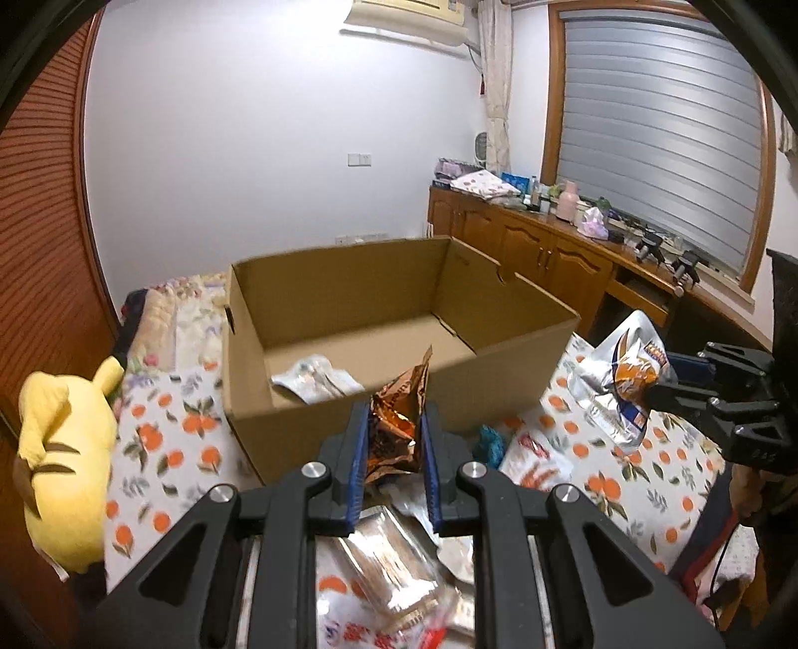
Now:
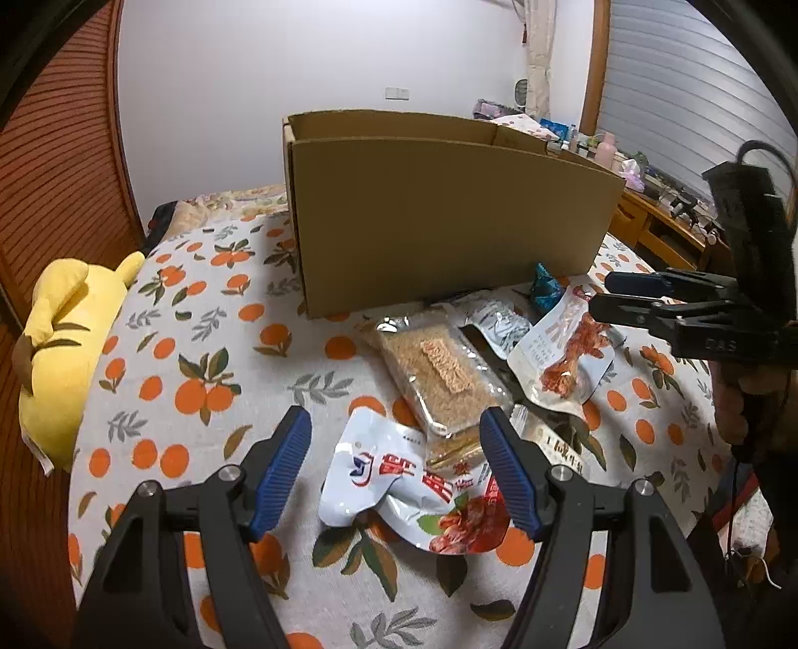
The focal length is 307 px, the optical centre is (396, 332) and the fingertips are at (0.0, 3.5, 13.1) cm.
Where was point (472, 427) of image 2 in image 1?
[411, 605]
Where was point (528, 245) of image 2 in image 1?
[474, 402]
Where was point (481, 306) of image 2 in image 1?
[421, 491]
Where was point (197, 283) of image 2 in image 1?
[175, 453]
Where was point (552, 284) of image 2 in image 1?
[495, 446]
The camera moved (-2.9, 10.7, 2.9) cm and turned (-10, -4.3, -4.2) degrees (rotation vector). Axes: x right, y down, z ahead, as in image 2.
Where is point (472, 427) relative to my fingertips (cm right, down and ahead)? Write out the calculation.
In image 1: (411, 605)
Lens distortion: too large to triangulate
Depth by eye ≈ 14.0 cm
Right of the camera ≈ 3.6 cm
Down from the camera ≈ 4.6 cm
From the fingertips = (right, down, depth) − fingertips = (3.6, 4.6, 14.0) − (0.0, 3.5, 13.1) = (3.6, 1.1, 0.9) cm
If I closed now, would that point be between the fingertips? maybe
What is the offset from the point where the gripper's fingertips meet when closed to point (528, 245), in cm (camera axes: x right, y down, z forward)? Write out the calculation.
In image 1: (474, 402)
Lens distortion: too large to triangulate
Depth by eye ≈ 23.3 cm
Right of the camera ≈ 11.0 cm
Down from the camera ≈ -7.2 cm
From the fingertips = (right, down, depth) − fingertips = (11.0, -7.2, 23.3) − (0.0, 3.5, 13.1) = (11.0, -10.7, 10.2) cm
If I closed now, would that point be between the fingertips? no
